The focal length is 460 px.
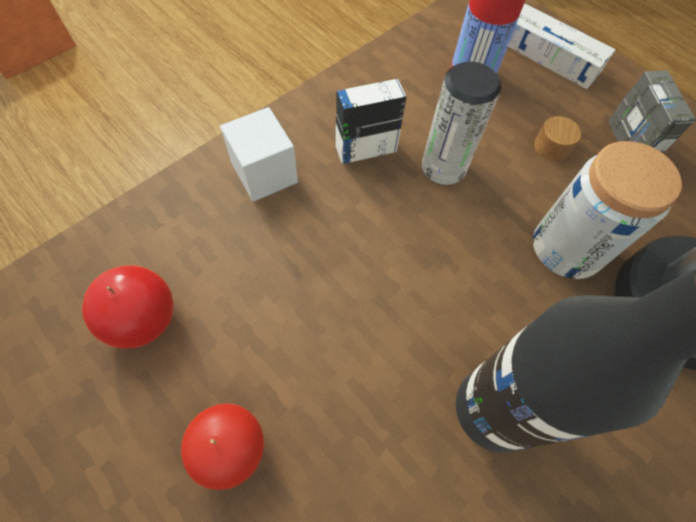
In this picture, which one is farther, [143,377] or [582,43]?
[582,43]

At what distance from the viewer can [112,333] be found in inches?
15.48

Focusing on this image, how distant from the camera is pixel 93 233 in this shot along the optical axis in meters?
0.496

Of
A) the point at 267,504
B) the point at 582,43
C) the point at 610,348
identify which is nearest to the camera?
the point at 610,348

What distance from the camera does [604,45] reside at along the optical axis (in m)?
0.595

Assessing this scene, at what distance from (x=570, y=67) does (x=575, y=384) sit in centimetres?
51.3

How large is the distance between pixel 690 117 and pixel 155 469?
628 mm

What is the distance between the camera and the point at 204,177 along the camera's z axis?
20.96 inches

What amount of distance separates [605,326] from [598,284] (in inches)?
11.69

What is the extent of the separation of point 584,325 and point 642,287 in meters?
0.268

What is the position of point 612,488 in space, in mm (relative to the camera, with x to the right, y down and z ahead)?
(229, 197, 401)

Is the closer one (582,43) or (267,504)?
(267,504)

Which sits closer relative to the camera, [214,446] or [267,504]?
[214,446]

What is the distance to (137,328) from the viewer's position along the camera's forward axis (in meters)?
0.398

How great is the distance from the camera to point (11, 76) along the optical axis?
1.503 metres

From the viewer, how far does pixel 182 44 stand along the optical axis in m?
1.597

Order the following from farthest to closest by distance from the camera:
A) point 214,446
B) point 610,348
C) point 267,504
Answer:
point 267,504 → point 214,446 → point 610,348

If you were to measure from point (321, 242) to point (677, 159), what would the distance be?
1.462 ft

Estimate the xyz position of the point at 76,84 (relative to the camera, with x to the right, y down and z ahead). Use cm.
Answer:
(-87.9, -57.2, 150.2)

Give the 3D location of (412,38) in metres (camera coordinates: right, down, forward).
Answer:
(0.090, -0.309, 0.644)

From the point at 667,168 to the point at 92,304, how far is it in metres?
0.497

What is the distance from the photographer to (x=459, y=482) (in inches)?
15.74

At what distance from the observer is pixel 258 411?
0.421 m
